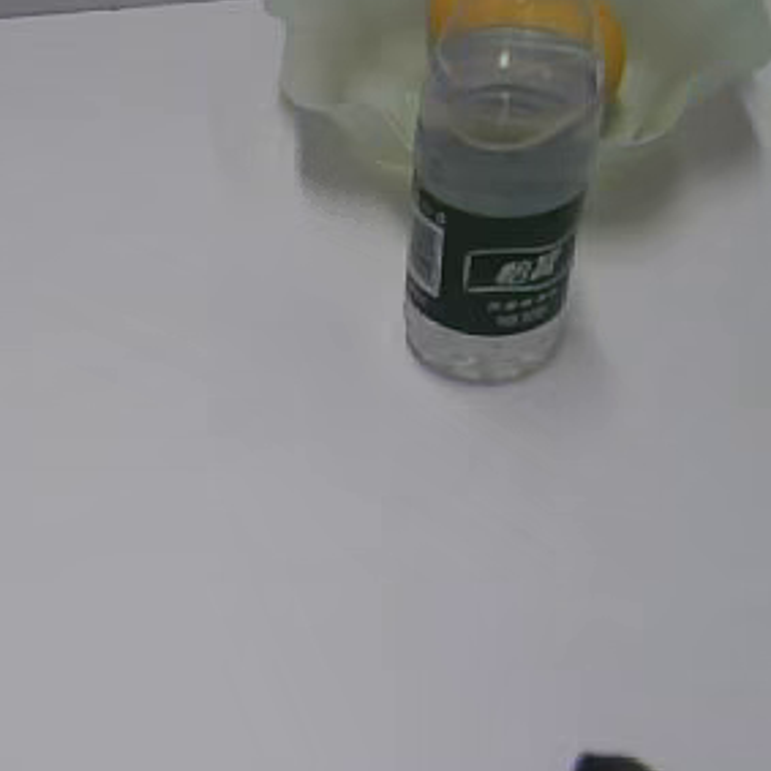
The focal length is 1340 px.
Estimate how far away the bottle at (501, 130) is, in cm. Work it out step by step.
True span ≈ 5.5 cm
Edge pixels: (421, 120), (594, 143)
Span in pixels = √((594 - 421)² + (143 - 120)²) = 175 px
Depth = focal length × true span / span in pixels = 1340 × 5.5 / 175 = 42.1 cm
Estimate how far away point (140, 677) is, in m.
0.42
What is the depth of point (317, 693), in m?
0.41
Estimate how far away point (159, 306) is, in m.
0.54
